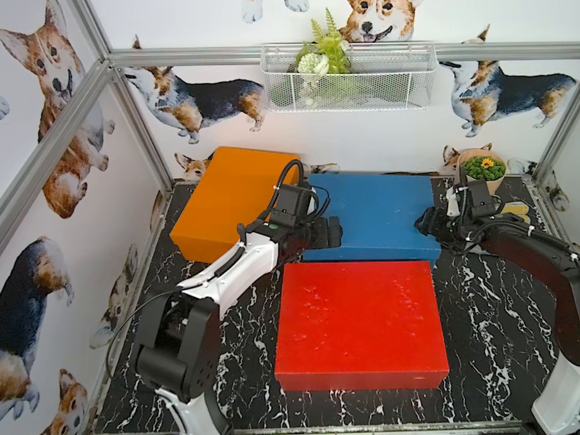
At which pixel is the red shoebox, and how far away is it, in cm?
(381, 325), 79.2 cm
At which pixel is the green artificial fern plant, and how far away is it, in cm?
(326, 55), 84.0 cm
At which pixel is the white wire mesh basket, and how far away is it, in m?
(298, 77), 0.855 m
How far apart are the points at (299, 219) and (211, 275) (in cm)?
23.9
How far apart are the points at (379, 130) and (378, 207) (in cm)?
26.6
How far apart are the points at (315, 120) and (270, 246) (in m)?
0.595
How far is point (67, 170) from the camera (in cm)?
80.1
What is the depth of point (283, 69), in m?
0.962
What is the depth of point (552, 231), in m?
1.134
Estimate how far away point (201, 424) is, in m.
0.580
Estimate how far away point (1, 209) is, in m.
0.624
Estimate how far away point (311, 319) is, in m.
0.827
